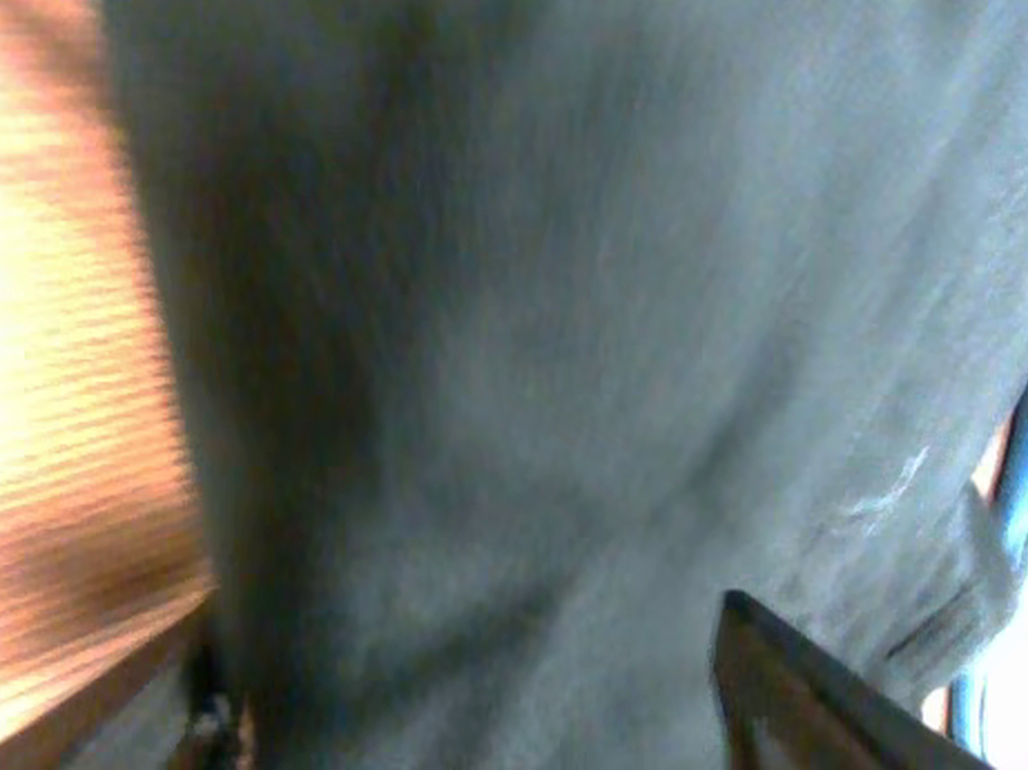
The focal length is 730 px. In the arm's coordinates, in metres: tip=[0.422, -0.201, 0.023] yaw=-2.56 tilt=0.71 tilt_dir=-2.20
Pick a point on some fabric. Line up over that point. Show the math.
Fabric: pixel (625, 253)
Where the gripper would land: (380, 553)
Gap right in the image ≈ 0.054 m
Gap up in the image ≈ 0.045 m
Image right, in the arm's axes = (cos(yaw), sin(yaw)) = (cos(-2.56), sin(-2.56)) = (-0.836, -0.549)
Image up, in the arm's axes = (-sin(yaw), cos(yaw)) = (0.549, -0.836)
Move = gap right × image right + gap up × image up = 0.054 × (-0.836, -0.549) + 0.045 × (0.549, -0.836) = (-0.020, -0.067) m
Target = tip + move = (0.422, -0.201) + (-0.020, -0.067) = (0.402, -0.268) m
Distance to move = √((-0.020)² + (-0.067)²) = 0.070 m
Lined up before moving (within 0.02 m)? 0.070 ≥ 0.02, so no
